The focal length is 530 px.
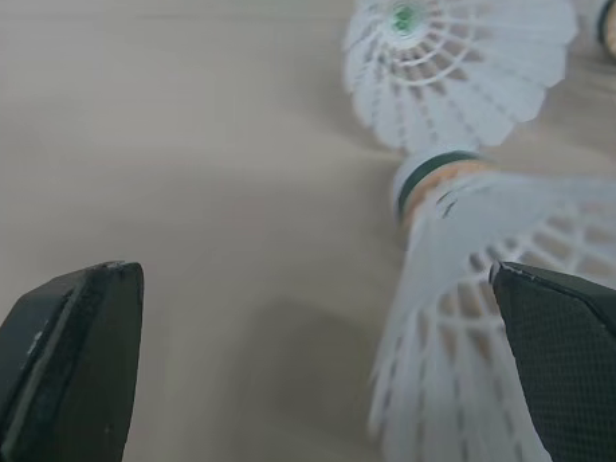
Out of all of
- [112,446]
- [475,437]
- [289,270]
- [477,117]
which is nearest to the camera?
[112,446]

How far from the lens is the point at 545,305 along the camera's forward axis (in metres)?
0.086

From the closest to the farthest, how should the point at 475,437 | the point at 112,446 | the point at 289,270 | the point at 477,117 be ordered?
the point at 112,446, the point at 475,437, the point at 289,270, the point at 477,117

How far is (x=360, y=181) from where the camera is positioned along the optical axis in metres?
0.157

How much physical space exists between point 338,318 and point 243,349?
2.2 centimetres

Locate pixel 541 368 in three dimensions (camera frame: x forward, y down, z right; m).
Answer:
(0.088, 0.022, 0.038)

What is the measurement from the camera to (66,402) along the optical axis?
0.060 m

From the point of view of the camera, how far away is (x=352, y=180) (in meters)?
0.158

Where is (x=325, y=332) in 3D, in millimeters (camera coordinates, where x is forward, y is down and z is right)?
(117, 22, 4)

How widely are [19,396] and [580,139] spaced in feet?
0.528

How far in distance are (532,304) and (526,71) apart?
10.7 cm

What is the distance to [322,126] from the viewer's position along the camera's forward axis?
17.9 centimetres

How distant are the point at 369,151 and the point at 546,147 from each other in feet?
0.170

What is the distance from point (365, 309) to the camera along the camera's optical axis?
0.396 feet

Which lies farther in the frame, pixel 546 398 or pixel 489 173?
pixel 489 173

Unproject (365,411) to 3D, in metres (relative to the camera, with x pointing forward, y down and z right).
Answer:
(0.103, 0.035, 0.011)

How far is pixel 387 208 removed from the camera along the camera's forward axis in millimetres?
147

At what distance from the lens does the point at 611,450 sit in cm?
7.1

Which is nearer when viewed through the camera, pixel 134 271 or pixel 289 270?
pixel 134 271

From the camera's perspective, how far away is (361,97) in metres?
0.170

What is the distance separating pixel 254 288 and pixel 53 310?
0.204ft

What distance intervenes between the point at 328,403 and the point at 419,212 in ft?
0.168

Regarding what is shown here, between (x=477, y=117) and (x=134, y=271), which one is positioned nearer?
(x=134, y=271)
